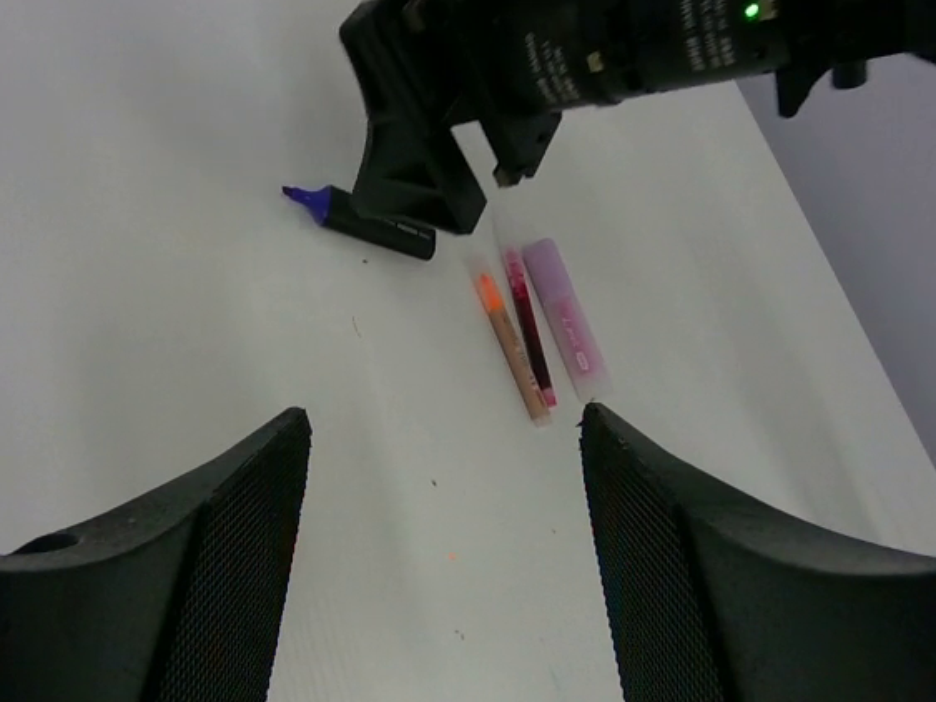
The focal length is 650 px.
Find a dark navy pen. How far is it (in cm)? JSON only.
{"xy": [330, 203], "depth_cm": 38.0}
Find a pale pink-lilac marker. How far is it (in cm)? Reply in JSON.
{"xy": [547, 273], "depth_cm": 45.0}
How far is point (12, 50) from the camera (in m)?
0.34
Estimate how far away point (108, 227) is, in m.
0.32
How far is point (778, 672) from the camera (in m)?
0.06
